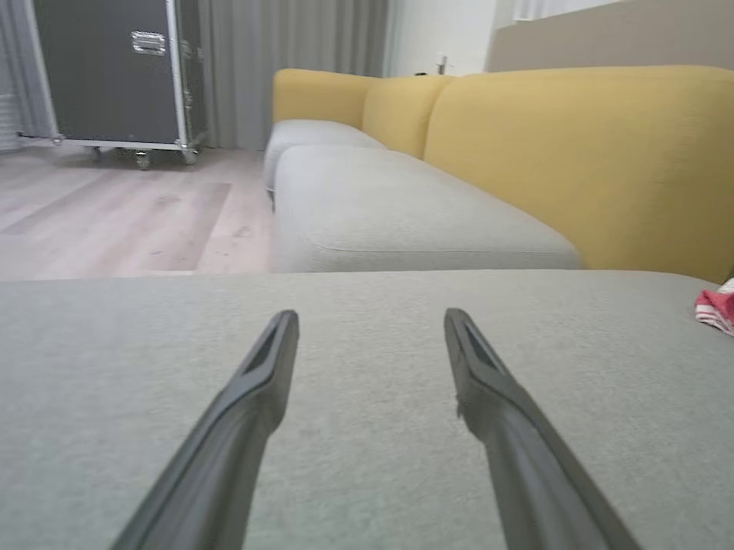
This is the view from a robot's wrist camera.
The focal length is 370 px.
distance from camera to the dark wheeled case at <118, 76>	206 cm
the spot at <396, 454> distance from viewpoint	19 cm
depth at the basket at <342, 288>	no basket in this image
